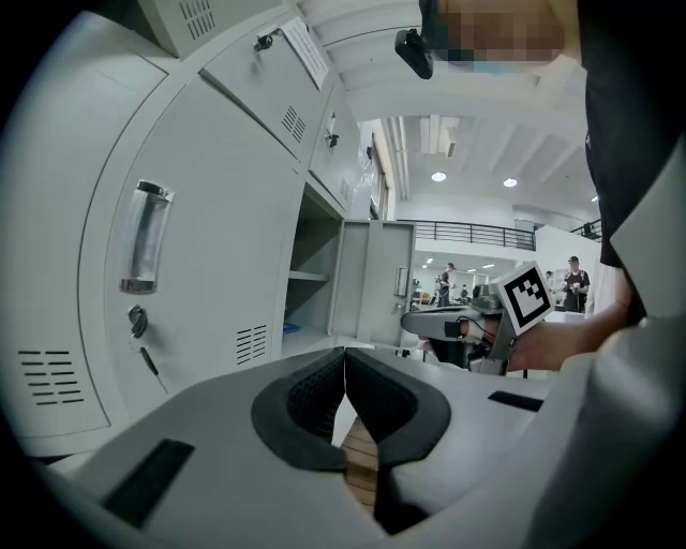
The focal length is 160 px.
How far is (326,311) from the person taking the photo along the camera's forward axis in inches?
24.23

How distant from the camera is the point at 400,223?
50.1 cm

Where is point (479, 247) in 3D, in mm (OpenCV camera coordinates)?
(3678, -705, 3607)

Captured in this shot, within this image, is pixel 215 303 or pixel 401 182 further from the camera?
pixel 401 182

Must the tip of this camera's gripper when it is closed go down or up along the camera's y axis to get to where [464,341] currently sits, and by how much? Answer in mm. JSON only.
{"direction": "down", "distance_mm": 33}

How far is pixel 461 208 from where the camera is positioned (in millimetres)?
3797

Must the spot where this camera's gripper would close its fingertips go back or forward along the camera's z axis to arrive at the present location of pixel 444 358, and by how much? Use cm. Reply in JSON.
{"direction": "forward", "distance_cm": 8.9}

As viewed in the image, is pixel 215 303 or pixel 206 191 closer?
pixel 206 191

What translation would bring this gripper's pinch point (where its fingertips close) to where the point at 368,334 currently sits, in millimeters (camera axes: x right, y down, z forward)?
(73, 153, 413)

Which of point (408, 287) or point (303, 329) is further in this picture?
point (303, 329)

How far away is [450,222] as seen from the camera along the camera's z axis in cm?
394.9

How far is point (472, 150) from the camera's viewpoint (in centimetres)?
270.0

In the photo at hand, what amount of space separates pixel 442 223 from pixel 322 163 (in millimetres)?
4790

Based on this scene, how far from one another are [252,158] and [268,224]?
111 millimetres

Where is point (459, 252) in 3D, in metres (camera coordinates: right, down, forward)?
(3.100, -0.555, 3.800)

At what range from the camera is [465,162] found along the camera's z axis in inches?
122.29

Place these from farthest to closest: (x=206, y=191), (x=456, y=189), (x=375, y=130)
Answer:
1. (x=456, y=189)
2. (x=375, y=130)
3. (x=206, y=191)

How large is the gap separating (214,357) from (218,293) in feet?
0.301

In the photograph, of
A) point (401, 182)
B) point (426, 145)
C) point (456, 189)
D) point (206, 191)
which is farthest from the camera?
point (401, 182)

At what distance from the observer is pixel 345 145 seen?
19.04 inches

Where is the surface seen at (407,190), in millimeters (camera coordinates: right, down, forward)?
(1941, -2526, 4424)

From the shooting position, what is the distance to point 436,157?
331.6cm

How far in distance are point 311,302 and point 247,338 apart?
415 mm

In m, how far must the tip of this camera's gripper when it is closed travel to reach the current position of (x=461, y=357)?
0.178

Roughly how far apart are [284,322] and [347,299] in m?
0.342

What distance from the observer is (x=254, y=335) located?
24.8cm

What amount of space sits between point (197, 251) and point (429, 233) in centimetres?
500.2
